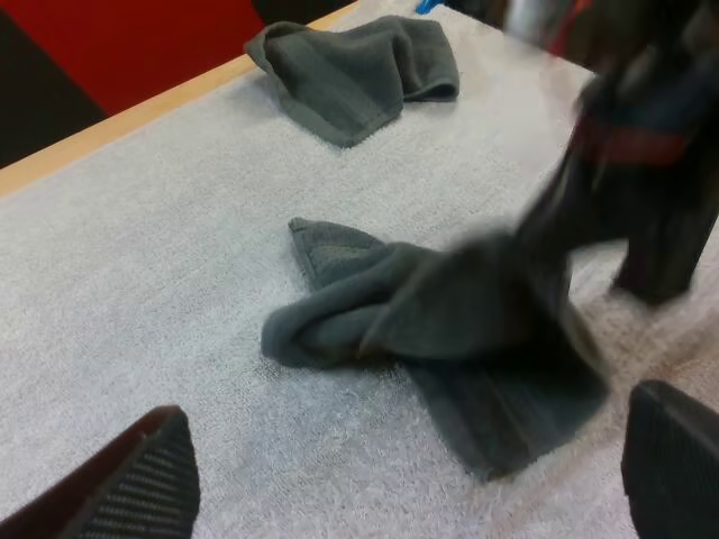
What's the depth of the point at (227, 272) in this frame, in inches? approximately 21.2 inches
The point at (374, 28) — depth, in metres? approximately 0.701 metres
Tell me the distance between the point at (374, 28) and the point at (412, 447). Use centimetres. approximately 44.9 centimetres
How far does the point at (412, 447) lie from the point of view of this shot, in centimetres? approximately 43.8 centimetres
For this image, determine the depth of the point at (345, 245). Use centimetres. approximately 53.9 centimetres
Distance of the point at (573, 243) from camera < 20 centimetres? no
